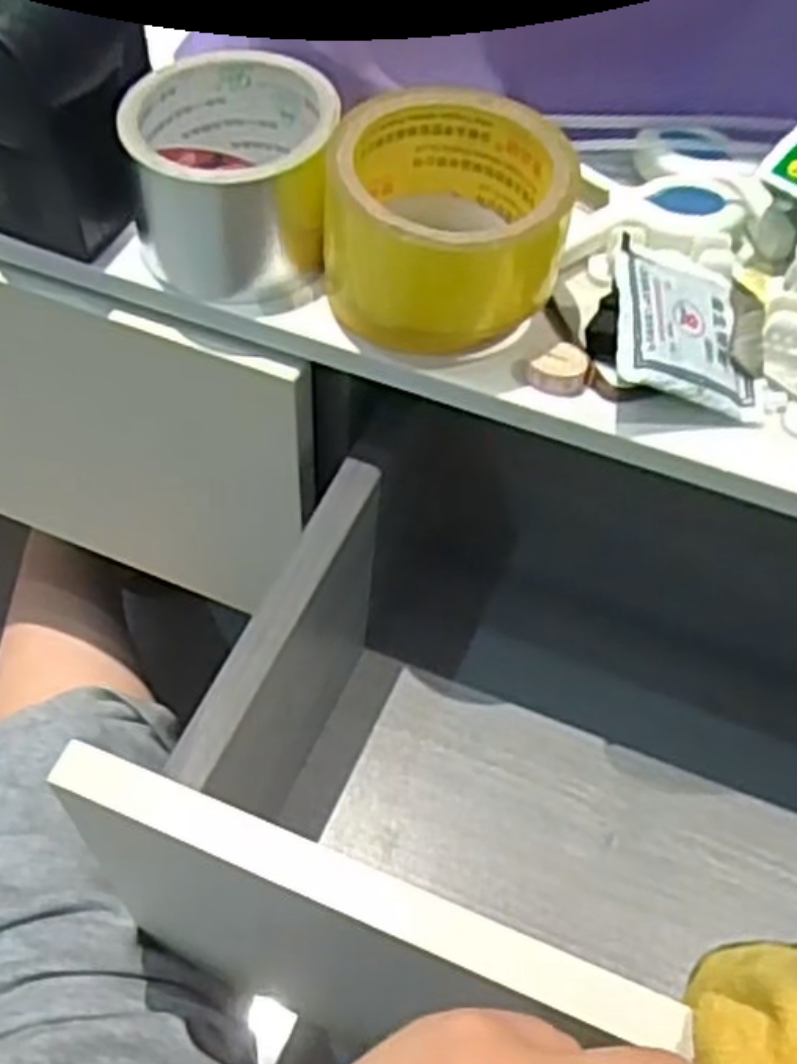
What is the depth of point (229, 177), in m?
0.417
